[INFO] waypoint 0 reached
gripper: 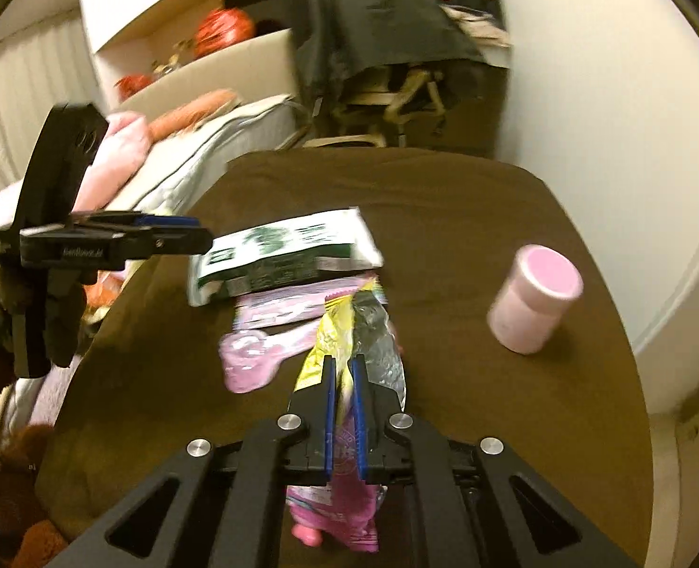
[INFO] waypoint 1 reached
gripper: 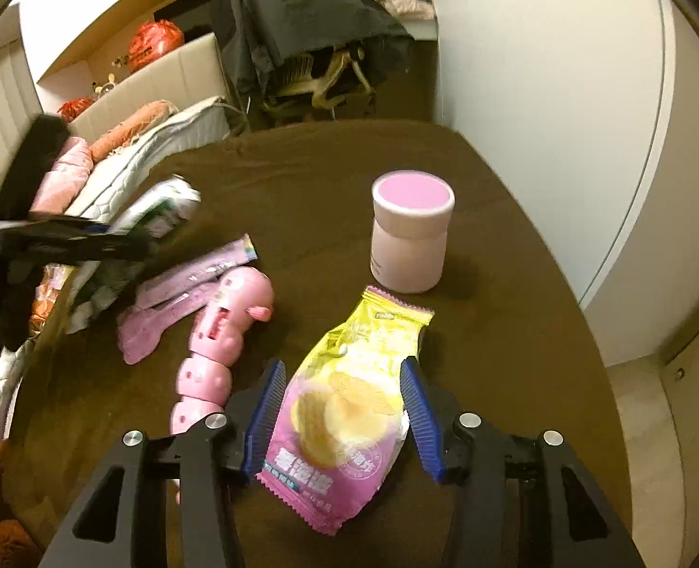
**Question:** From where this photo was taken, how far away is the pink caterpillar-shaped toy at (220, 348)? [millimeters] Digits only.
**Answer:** 140

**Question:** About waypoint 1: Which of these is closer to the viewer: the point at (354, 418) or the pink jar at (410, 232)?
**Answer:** point at (354, 418)

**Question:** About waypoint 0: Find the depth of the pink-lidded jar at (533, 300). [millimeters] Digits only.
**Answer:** 159

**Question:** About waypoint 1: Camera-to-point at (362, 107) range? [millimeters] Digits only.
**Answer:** 1089

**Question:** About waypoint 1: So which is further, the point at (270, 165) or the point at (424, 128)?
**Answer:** point at (424, 128)

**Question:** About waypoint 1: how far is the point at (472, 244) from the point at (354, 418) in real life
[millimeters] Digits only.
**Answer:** 166

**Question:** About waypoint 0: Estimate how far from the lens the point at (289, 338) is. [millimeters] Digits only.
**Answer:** 210

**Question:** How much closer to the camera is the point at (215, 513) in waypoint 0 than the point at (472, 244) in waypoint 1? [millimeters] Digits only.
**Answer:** 171

